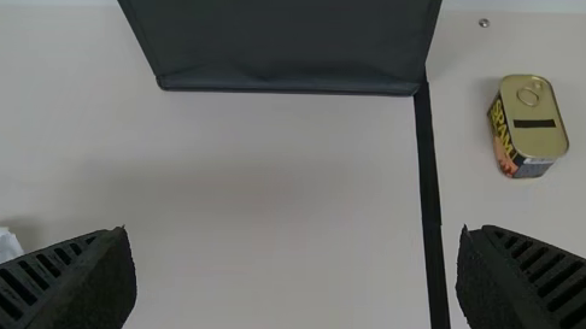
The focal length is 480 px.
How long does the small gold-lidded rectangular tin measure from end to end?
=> ~10.7 cm
